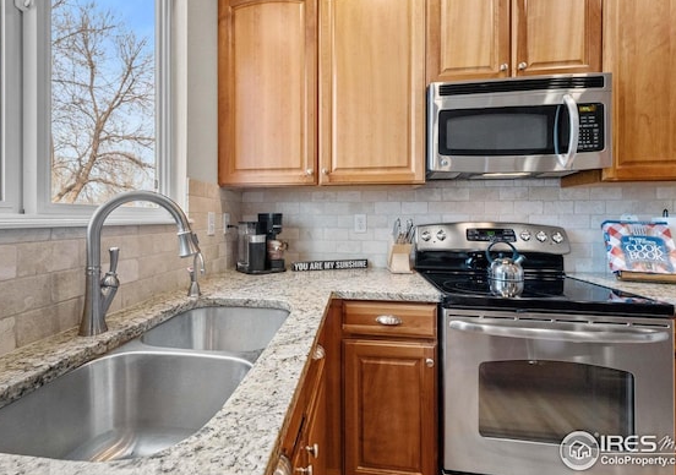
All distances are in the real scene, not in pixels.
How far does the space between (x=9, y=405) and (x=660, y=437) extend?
1.88 m

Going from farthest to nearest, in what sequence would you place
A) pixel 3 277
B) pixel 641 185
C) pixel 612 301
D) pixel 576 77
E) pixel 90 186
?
pixel 641 185 > pixel 576 77 > pixel 612 301 > pixel 90 186 > pixel 3 277

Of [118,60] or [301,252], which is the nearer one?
[118,60]

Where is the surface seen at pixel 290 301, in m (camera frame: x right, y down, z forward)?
(-0.17, 0.23, 1.29)

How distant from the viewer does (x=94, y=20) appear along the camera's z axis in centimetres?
111

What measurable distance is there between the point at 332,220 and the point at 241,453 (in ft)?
5.78

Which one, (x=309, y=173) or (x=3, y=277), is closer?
(x=3, y=277)

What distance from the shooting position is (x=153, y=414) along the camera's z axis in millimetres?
843

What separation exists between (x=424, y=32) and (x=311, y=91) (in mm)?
607

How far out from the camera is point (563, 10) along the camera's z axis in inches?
66.4

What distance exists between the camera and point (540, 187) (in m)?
2.03

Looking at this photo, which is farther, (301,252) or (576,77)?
(301,252)

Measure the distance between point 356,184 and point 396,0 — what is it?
91 cm

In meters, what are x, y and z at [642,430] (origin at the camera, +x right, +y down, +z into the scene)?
(1.05, 0.67, 1.33)

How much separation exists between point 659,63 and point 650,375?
132 centimetres

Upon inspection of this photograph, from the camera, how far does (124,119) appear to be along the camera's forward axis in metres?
1.27

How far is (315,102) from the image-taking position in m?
1.83

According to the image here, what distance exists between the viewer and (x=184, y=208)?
1.59 meters

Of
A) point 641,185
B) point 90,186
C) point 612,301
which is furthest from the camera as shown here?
point 641,185

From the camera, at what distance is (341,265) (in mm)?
2061

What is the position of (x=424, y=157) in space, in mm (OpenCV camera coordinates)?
(414, -390, 1766)

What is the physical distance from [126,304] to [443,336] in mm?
1151

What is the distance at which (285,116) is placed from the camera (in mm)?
1846
